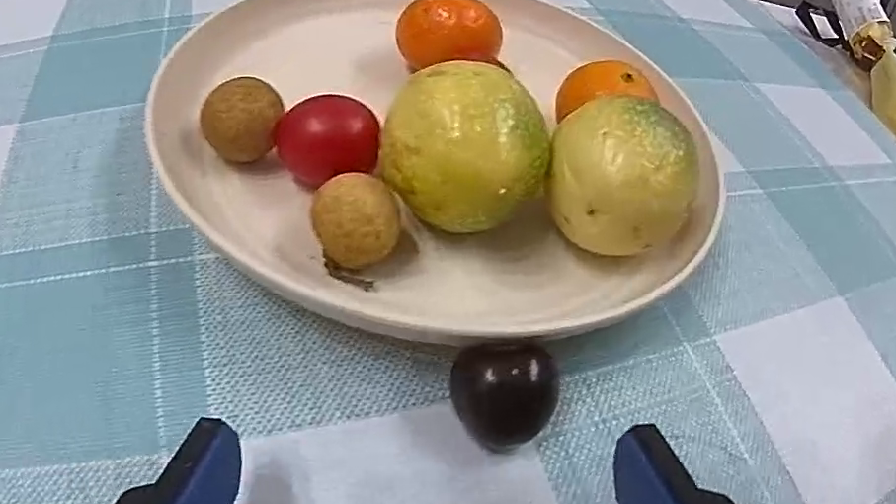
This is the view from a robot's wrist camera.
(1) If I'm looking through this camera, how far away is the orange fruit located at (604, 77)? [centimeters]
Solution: about 24.3 cm
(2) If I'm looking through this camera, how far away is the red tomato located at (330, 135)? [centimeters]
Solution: about 20.8 cm
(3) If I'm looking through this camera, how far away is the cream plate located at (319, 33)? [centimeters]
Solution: about 28.5 cm
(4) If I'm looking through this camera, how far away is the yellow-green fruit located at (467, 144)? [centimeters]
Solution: about 18.4 cm
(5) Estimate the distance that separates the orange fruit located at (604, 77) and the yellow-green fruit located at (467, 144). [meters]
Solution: about 0.097 m
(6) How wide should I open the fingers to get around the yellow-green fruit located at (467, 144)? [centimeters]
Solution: about 5.5 cm
